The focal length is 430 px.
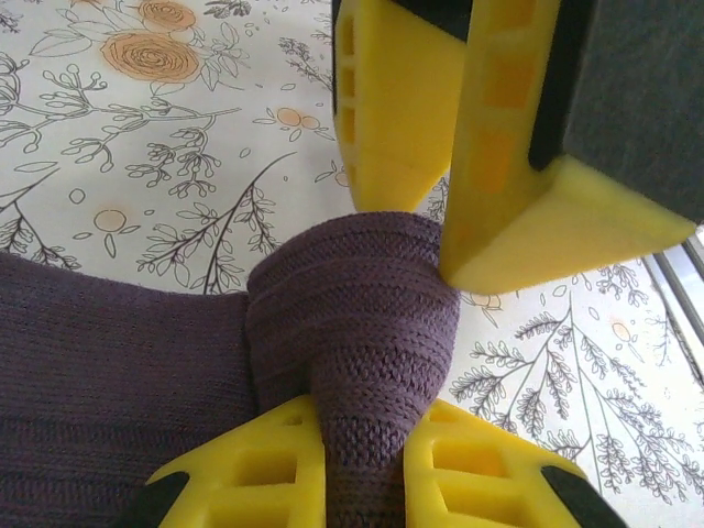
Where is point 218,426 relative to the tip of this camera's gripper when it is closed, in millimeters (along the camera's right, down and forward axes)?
(-32, 1, 0)

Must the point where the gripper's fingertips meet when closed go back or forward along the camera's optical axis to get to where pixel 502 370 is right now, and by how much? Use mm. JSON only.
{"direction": "forward", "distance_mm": 56}

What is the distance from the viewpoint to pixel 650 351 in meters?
0.183

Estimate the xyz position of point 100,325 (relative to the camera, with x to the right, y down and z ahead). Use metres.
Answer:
(-0.059, 0.014, 0.098)

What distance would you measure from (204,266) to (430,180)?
7.5cm

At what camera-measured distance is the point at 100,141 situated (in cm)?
15.1

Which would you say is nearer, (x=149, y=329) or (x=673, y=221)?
(x=673, y=221)

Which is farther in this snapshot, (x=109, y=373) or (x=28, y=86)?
(x=28, y=86)

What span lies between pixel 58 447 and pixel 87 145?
107 mm

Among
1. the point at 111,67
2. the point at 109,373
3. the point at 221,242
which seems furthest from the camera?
the point at 111,67

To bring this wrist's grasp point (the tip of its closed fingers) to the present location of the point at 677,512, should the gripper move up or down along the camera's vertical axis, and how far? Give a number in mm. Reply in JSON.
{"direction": "down", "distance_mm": 47}

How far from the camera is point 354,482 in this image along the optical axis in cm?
6.5

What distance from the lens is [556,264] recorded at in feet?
0.252

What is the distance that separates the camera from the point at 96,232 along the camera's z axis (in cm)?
13.0

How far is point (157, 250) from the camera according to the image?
133 mm

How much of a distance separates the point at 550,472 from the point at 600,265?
3.7 centimetres

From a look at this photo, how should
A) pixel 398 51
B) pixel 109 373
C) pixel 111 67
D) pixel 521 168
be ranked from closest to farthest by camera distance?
1. pixel 521 168
2. pixel 109 373
3. pixel 398 51
4. pixel 111 67

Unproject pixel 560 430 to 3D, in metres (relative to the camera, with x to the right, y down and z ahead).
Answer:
(0.069, 0.056, 0.143)

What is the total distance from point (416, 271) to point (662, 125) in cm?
4.4

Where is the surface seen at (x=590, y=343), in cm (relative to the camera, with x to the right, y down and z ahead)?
(9.6, 3.2, 17.3)

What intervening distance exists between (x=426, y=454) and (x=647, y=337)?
0.168m

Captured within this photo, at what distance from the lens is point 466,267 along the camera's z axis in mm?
80

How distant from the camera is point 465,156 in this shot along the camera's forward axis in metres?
0.075

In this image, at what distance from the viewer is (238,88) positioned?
196 millimetres

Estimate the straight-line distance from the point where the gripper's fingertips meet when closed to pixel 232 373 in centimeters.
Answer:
3.3
